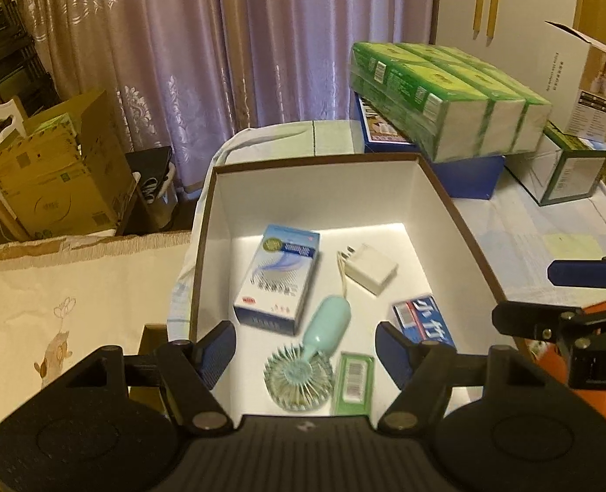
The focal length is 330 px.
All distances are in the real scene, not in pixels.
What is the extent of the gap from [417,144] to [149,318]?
25.11 inches

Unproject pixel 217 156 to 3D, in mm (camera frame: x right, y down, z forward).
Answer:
(-166, -174, 604)

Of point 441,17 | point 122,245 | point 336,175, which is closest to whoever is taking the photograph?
point 336,175

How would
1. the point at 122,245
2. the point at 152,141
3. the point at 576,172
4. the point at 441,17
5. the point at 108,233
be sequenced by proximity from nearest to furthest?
1. the point at 576,172
2. the point at 122,245
3. the point at 108,233
4. the point at 441,17
5. the point at 152,141

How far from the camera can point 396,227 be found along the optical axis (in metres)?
0.442

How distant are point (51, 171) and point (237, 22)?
2.852ft

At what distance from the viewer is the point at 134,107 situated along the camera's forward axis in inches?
52.54

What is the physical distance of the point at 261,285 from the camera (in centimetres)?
33.4

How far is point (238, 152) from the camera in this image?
0.579 m

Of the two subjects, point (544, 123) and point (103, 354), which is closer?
point (103, 354)

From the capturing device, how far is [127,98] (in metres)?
1.287

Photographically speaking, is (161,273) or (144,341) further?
(161,273)

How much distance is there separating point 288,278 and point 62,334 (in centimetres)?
67.1

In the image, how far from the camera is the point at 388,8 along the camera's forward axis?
1.041 metres

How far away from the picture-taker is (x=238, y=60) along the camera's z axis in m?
1.172

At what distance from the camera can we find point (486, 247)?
41.3cm

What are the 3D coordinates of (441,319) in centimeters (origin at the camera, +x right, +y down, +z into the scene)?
(14.3, 7.5, 30.8)

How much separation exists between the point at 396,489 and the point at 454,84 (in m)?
0.442

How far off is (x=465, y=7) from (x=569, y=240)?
0.940 meters

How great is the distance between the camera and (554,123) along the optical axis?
1.400 feet

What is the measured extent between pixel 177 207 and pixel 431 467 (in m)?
1.711

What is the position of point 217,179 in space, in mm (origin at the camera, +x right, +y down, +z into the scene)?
(-98, -76, 359)

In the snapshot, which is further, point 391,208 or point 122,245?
point 122,245
